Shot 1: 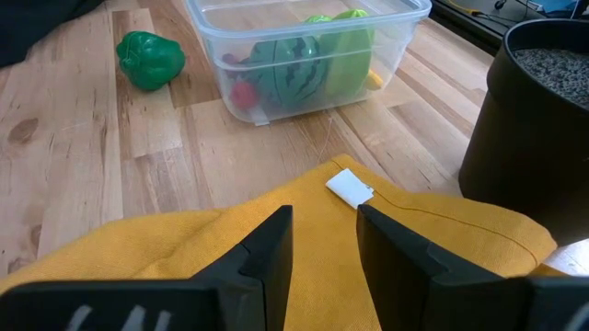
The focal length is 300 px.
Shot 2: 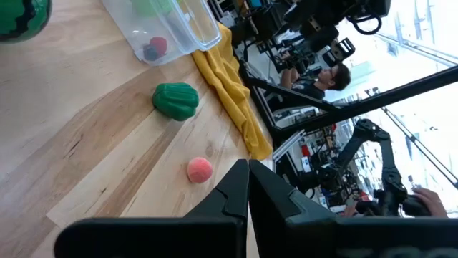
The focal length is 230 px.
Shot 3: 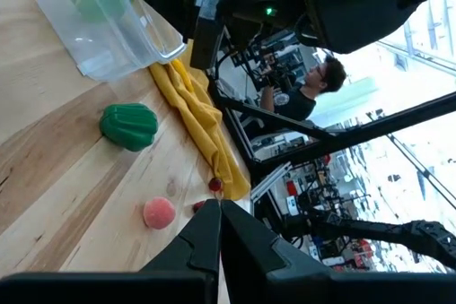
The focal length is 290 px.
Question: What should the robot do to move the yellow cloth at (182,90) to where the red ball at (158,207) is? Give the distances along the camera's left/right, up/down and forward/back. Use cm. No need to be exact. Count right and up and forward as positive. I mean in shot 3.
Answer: (-2, -17, -19)

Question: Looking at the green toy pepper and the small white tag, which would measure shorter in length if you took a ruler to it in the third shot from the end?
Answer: small white tag

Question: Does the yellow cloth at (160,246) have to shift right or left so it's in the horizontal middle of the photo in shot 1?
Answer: right

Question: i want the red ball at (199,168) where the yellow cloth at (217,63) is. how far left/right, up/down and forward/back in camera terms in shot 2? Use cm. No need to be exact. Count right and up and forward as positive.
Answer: (1, 20, 20)

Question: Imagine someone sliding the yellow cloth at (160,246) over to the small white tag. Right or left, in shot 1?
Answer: right

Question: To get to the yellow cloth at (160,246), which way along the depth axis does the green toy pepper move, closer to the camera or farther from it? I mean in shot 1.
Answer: closer

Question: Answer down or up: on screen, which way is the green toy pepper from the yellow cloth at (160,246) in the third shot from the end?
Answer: up

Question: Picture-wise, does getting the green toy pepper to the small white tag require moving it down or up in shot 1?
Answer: down

